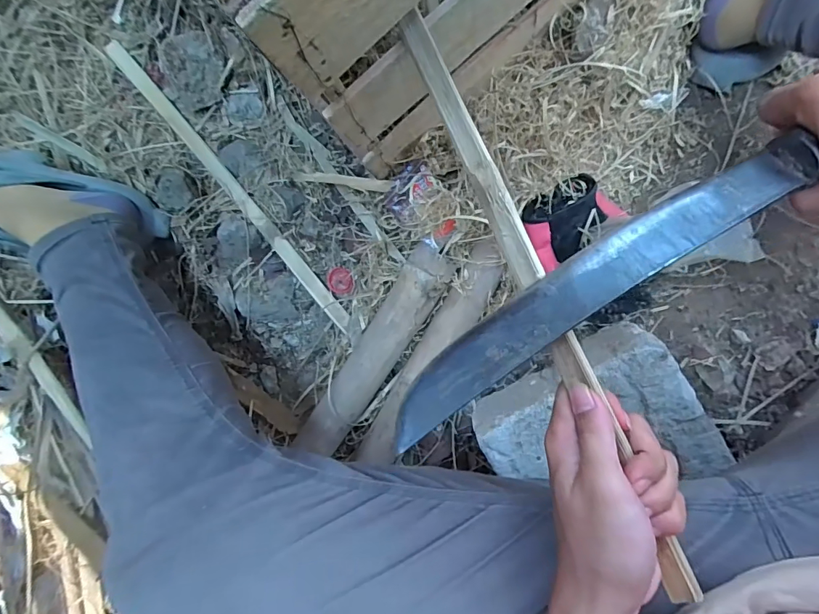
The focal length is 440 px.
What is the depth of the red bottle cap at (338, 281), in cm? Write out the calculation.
Endpoints: (340, 266), (340, 296)
True span ≈ 3.9 cm
Apparent span = 296 - 266 = 30 px
Depth = focal length × true span / apparent span = 440 × 3.9 / 30 = 57.2 cm
